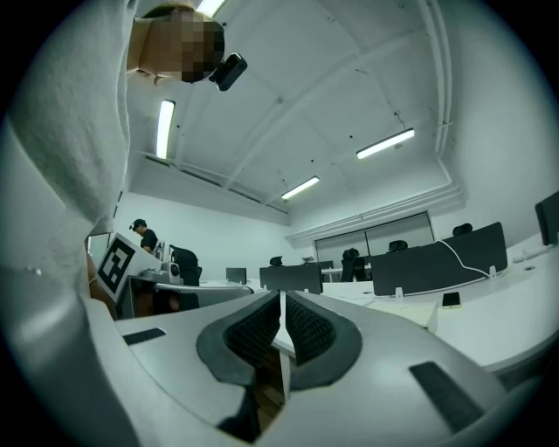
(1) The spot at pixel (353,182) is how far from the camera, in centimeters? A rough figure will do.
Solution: 349 centimeters
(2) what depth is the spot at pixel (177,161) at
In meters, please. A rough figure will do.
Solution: 2.48 meters
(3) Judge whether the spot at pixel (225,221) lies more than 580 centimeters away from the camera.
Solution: nope
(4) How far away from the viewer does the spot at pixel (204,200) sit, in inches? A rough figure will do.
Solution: 126 inches
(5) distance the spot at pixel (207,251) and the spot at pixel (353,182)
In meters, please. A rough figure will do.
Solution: 4.35 meters
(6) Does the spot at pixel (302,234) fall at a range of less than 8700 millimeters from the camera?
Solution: yep
